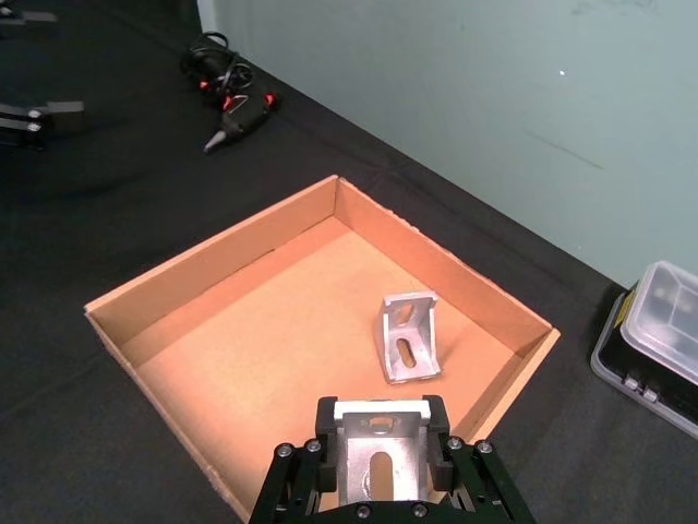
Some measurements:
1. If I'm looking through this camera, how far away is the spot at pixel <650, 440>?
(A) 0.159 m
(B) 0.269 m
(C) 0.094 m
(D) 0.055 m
(B) 0.269 m
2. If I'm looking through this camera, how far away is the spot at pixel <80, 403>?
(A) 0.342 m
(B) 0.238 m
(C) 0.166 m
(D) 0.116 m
(B) 0.238 m
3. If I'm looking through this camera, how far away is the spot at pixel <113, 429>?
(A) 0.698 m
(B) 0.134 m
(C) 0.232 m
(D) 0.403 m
(C) 0.232 m
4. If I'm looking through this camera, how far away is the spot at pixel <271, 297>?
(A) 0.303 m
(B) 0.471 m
(A) 0.303 m
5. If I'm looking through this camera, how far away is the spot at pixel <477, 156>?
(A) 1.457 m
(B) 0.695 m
(B) 0.695 m
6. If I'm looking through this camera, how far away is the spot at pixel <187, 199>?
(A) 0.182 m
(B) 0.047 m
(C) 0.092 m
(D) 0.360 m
(D) 0.360 m
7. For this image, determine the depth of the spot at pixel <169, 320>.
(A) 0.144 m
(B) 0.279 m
(B) 0.279 m
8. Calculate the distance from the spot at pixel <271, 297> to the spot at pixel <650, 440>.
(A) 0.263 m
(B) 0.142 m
(A) 0.263 m
